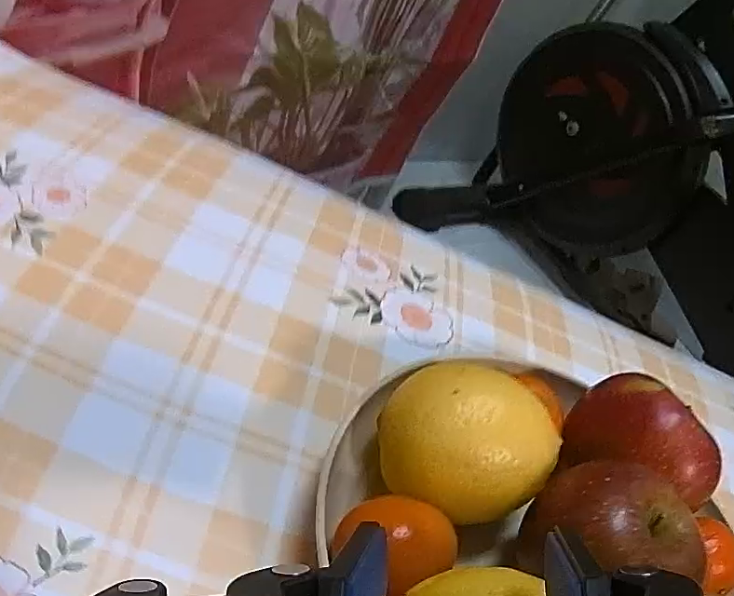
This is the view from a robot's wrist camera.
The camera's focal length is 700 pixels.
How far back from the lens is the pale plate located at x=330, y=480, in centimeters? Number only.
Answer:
21.3
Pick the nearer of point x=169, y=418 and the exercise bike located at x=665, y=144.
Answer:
point x=169, y=418
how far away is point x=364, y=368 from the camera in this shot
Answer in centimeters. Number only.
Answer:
29.8
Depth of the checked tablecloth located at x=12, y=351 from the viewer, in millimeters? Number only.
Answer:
229
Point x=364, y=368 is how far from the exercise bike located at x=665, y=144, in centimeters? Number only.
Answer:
104.1
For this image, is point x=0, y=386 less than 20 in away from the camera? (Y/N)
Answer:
Y
